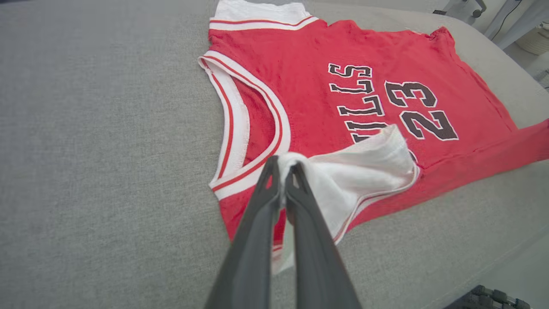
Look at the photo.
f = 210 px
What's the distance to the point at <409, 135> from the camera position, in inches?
9.3 in
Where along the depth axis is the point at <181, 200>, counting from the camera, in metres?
0.165 m
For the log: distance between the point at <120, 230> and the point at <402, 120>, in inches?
11.7 in
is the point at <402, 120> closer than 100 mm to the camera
no
